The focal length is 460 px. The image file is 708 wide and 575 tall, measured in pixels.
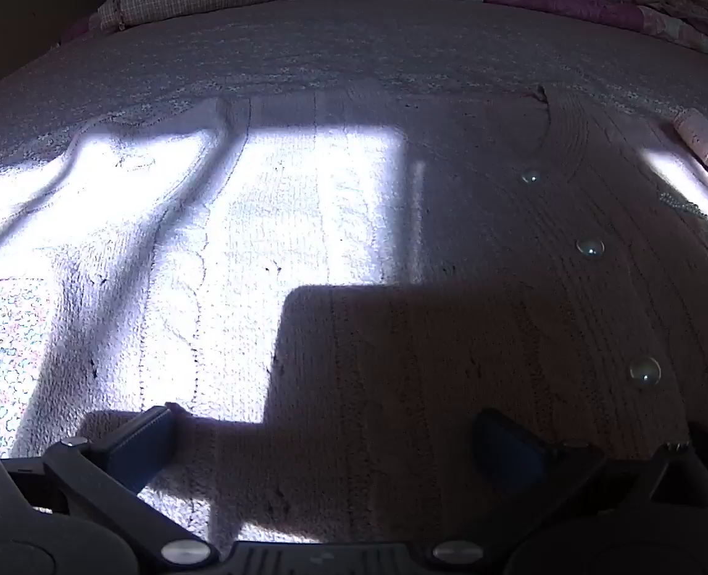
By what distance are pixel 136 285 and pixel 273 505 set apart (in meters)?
0.11

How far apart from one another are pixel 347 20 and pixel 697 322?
0.64 metres

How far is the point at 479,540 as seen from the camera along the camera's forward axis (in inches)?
2.43

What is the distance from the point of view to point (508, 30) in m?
0.59

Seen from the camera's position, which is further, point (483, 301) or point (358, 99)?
point (358, 99)

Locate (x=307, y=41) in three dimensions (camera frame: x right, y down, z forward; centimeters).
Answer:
(-5.2, -29.9, 50.1)

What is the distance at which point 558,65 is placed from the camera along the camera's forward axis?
0.45 metres

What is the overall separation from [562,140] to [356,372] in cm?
23.7

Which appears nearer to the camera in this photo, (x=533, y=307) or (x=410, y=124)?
(x=533, y=307)

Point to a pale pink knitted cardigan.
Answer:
(324,242)

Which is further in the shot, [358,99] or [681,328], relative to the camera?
[358,99]

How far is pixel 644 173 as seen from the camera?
261 mm

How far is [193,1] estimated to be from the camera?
2.532 feet

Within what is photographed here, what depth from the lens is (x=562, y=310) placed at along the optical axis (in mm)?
170

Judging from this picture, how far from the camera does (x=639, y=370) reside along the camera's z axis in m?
0.15

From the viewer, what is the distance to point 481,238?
0.20 m

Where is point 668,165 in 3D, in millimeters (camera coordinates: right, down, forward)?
(232, -91, 273)

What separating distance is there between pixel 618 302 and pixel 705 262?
0.268 ft
